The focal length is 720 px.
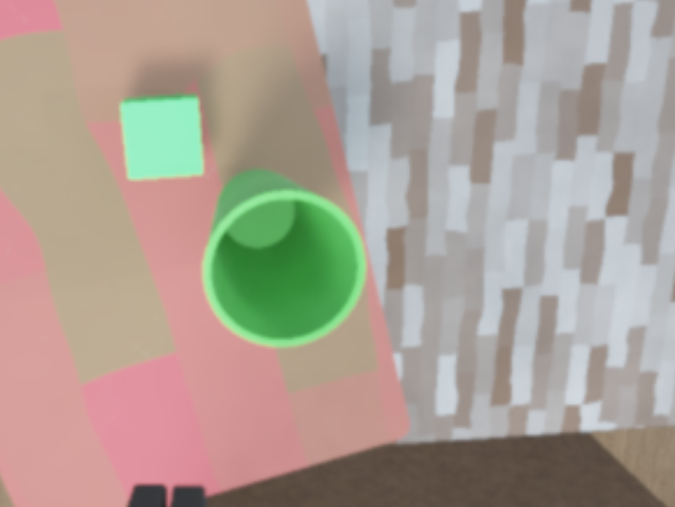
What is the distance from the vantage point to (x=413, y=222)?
0.430 m

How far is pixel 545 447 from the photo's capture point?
105.4cm

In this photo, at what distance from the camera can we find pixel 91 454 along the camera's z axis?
16.79 inches

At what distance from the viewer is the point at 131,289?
0.403m

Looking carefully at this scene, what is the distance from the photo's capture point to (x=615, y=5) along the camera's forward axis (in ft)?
1.376
